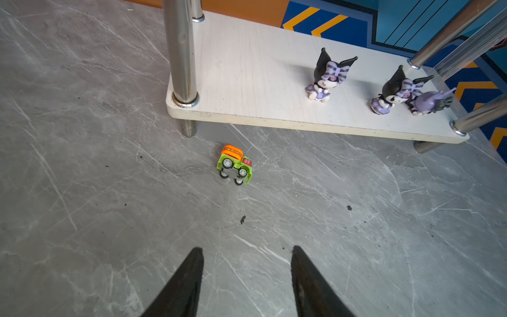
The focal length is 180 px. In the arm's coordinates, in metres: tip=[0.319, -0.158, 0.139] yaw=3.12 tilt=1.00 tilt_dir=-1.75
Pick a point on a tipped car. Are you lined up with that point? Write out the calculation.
Tipped car: at (234, 164)
Going straight down, the gripper lands at: (217, 260)
Gap right in the image ~ 0.010 m
Gap up in the image ~ 0.100 m
Image right, in the arm's axes = (cos(yaw), sin(yaw)) = (cos(3.12), sin(3.12)) = (-1.000, 0.022)
Image up, in the arm's axes = (-sin(yaw), cos(yaw)) = (-0.022, -1.000)
Move = gap right * image right + gap up * image up = 0.010 * (-1.000, 0.022) + 0.100 * (-0.022, -1.000) = (-0.012, -0.100) m
New position = tip + move = (0.319, -0.158) + (-0.012, -0.100) = (0.307, -0.258) m
Length of the move = sqrt((-0.012)**2 + (-0.100)**2) = 0.101 m
Lined up (within 0.02 m)? 0.101 >= 0.02, so no
